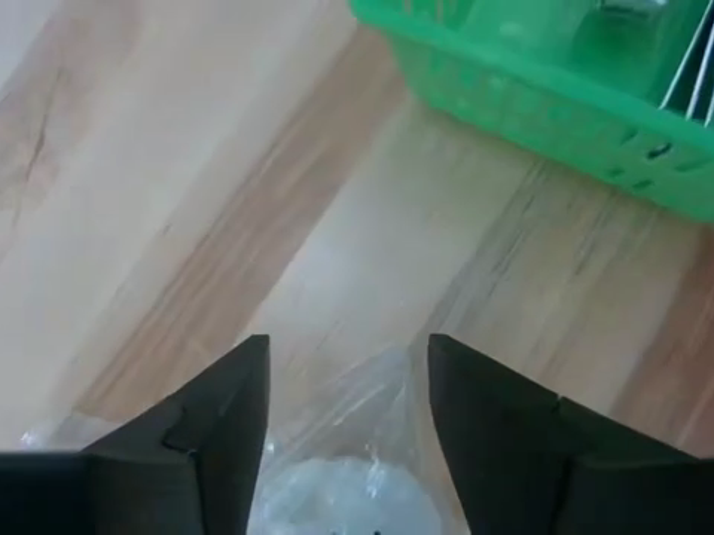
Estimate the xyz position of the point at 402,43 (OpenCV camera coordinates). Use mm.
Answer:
(9, -48, 104)

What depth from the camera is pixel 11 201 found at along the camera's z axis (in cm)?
16.2

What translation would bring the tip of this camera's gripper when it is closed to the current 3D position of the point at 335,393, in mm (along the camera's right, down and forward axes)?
(-6, 17, 34)

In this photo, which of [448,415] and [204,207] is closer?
[448,415]

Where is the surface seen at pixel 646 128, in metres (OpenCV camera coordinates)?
(0.051, -0.025, 0.091)

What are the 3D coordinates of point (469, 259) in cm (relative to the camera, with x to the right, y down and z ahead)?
(3.3, -0.2, 14.6)

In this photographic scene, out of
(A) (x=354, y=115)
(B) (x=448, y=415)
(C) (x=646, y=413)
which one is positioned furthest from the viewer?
(A) (x=354, y=115)

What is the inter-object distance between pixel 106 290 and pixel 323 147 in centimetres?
8.6

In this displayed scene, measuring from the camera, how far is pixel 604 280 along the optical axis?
142 mm

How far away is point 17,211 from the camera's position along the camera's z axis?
6.36 inches

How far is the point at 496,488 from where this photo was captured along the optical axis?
0.256 ft

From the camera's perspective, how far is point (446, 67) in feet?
0.350

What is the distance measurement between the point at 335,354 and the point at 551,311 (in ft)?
0.207

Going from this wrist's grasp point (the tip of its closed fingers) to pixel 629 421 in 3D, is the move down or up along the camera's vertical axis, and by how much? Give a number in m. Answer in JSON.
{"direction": "down", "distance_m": 0.021}

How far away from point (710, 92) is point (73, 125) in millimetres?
200

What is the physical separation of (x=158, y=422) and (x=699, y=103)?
0.158 meters

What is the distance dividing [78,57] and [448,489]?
19.2 centimetres

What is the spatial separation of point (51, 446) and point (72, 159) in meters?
0.098

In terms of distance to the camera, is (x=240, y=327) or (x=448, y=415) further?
(x=240, y=327)

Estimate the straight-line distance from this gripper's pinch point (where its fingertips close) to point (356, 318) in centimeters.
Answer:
3.7

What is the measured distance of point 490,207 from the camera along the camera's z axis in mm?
148

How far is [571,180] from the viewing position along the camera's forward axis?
147 mm

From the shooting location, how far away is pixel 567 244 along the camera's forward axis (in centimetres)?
14.5

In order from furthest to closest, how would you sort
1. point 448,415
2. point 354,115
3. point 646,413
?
point 354,115, point 646,413, point 448,415

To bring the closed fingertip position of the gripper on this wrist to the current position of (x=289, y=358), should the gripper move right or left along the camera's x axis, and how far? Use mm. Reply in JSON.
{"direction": "left", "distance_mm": 21}

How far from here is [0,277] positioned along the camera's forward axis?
0.519ft
